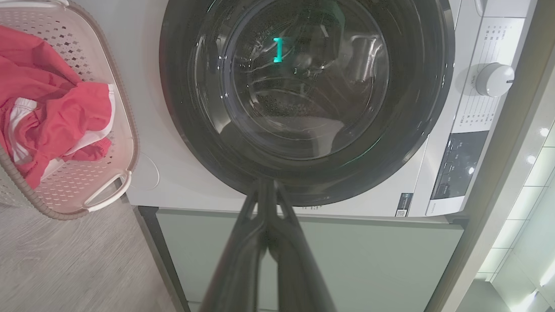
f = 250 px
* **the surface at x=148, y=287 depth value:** 77.8 cm
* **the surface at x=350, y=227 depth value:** 62.3 cm
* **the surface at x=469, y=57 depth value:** 43.0 cm
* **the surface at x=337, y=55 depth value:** 46.7 cm
